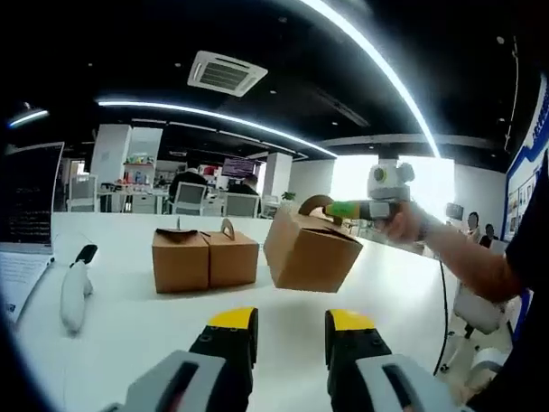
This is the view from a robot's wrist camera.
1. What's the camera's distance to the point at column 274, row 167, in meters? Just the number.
5.89
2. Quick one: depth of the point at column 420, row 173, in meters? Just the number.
3.46
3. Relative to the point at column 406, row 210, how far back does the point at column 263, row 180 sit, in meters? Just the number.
5.93
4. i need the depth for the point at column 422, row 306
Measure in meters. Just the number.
0.27
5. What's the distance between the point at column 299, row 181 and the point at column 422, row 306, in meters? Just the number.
5.86
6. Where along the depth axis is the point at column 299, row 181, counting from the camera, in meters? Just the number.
6.03
